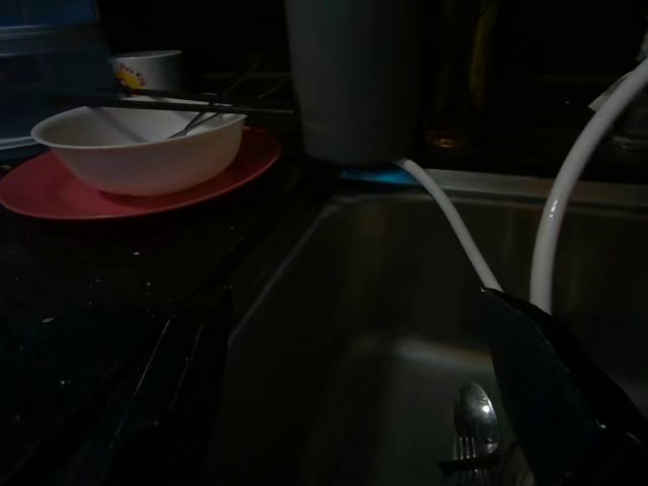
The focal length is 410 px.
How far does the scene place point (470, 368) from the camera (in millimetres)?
411

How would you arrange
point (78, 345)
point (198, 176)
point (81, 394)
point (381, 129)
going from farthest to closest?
point (381, 129), point (198, 176), point (78, 345), point (81, 394)

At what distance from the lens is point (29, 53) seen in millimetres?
442

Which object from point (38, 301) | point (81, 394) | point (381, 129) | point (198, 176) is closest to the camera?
point (81, 394)

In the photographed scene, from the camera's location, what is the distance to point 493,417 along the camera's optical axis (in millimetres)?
368

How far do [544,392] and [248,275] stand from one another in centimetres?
19.5

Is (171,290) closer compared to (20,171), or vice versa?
(171,290)

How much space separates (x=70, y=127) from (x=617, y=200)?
45.5 centimetres

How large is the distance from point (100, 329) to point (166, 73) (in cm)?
39.3

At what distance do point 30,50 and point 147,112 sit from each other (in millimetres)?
200

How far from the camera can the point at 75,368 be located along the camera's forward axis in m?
0.160

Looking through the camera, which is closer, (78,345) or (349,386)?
(78,345)

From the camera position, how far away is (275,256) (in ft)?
0.926

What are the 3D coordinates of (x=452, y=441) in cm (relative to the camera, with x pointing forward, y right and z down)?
(36.9, 11.9, 18.9)

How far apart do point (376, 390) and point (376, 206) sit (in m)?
0.185

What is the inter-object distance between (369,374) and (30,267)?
1.010 feet

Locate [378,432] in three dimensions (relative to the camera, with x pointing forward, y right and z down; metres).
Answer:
(0.377, 0.053, 0.184)

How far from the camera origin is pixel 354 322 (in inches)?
16.03

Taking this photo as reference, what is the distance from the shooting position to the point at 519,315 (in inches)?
3.45

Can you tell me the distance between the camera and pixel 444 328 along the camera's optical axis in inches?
16.32

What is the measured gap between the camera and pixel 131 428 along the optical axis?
62mm

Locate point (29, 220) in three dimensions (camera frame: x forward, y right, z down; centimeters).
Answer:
(27.9, -20.0, -1.1)
